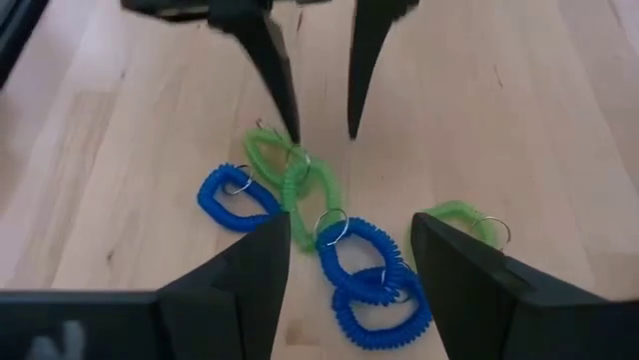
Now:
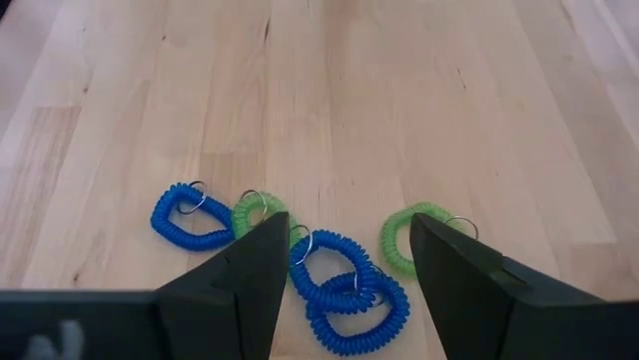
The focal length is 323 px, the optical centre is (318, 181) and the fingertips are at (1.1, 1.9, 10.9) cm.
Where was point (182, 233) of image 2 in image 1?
[226, 213]
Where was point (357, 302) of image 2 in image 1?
[383, 296]
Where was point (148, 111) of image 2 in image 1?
[185, 97]
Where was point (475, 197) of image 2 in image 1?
[506, 199]
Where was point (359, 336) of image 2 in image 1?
[384, 331]
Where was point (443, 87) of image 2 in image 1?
[480, 86]
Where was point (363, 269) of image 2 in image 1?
[392, 264]
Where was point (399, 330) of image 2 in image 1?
[425, 328]
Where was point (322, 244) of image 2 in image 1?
[356, 232]
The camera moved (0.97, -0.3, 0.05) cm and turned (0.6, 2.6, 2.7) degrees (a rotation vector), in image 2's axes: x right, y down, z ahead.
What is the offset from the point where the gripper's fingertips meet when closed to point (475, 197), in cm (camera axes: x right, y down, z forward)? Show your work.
Match in image 1: (506, 199)
Lens distortion: small
Without the rotation = (506, 199) rotated by (-0.6, -2.6, -2.7) degrees = (488, 194)
Shift in x = 488 - 475 = 13 px
Pixels from centre = 488 - 318 = 170 px
Depth = (focal length * move right - pixels from centre * move ahead) / shift = (323 * 0.97 - 170 * 0.05) / 13 = (313.31 - 8.5) / 13 = 304.81 / 13 = 23.4 cm
Right of the camera = (x - centre x) * depth / focal length = (475 - 318) * 23.4 / 323 = 11.4 cm
Down from the camera = (y - centre y) * depth / focal length = (197 - 181) * 23.4 / 323 = 1.2 cm
From the fingertips = (right, down, depth) - fingertips = (11.4, 1.2, 23.4) - (1.1, 1.9, 10.9) = (10.3, -0.7, 12.5) cm
Is that point where the fingertips would close? no
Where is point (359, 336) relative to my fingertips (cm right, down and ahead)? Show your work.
Match in image 1: (384, 331)
Lens distortion: small
Without the rotation = (384, 331) rotated by (-0.6, -2.6, -2.7) degrees = (376, 331)
Shift in x = 376 - 359 = 17 px
Pixels from centre = 376 - 318 = 58 px
Depth = (focal length * move right - pixels from centre * move ahead) / shift = (323 * 0.97 - 58 * 0.05) / 17 = (313.31 - 2.9) / 17 = 310.41 / 17 = 18.3 cm
Right of the camera = (x - centre x) * depth / focal length = (359 - 318) * 18.3 / 323 = 2.3 cm
Down from the camera = (y - centre y) * depth / focal length = (336 - 181) * 18.3 / 323 = 8.8 cm
From the fingertips = (right, down, depth) - fingertips = (2.3, 8.8, 18.3) - (1.1, 1.9, 10.9) = (1.2, 6.9, 7.4) cm
Is that point where the fingertips would close? no
